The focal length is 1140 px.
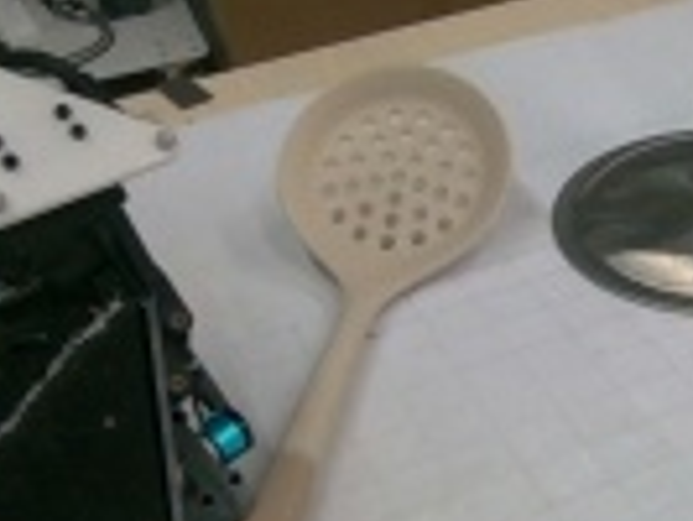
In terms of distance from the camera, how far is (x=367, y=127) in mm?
535

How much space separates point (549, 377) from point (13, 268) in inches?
7.33

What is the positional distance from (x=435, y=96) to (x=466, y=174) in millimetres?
45

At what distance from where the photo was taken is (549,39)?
66.2cm

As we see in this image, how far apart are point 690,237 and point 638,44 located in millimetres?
212

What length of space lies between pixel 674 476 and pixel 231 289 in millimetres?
214

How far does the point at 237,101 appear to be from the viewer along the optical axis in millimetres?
650

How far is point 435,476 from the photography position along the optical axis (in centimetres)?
37.9

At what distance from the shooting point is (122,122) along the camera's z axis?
330mm

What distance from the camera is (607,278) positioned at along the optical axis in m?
0.451

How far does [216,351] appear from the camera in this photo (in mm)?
460

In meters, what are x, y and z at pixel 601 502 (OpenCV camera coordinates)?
(0.083, 0.078, 0.357)

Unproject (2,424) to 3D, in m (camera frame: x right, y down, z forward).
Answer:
(-0.021, 0.010, 0.075)

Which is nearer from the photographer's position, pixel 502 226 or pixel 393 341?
pixel 393 341

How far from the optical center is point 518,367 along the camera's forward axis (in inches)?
16.53

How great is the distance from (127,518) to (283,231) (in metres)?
0.438

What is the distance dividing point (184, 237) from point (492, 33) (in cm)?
25.0

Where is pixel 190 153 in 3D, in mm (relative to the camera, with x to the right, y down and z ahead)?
(-77, -54, 606)

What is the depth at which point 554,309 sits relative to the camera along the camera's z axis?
0.445m
